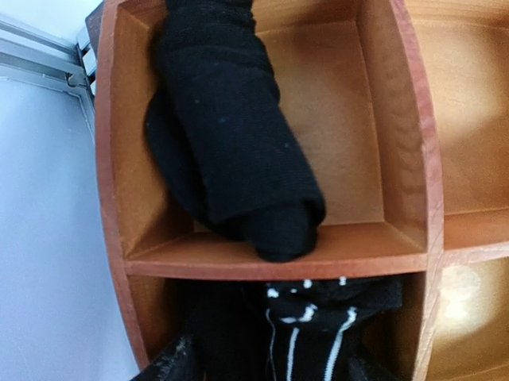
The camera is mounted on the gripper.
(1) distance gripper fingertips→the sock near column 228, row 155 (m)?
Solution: approx. 0.070m
